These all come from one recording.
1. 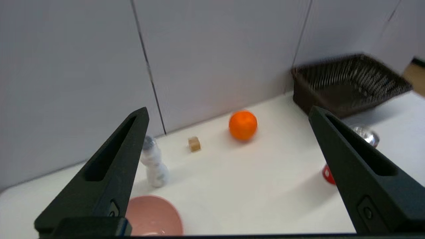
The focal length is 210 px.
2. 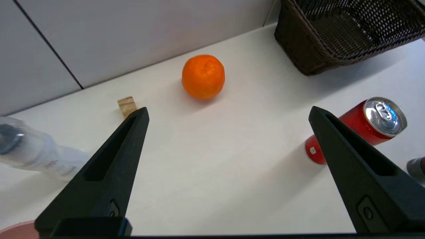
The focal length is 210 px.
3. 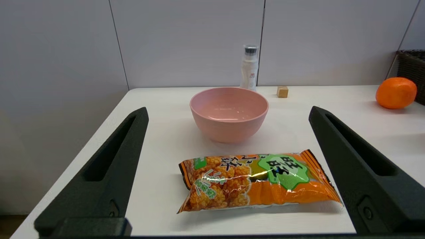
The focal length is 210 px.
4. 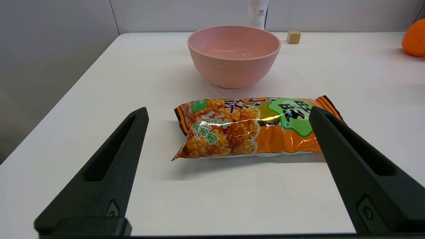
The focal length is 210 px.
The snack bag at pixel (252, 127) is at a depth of 23.2 cm.
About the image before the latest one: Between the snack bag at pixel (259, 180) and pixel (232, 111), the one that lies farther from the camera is pixel (232, 111).
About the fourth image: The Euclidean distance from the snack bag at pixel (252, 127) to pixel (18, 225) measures 24.1 cm.
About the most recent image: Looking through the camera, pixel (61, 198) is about 6.5 cm away.
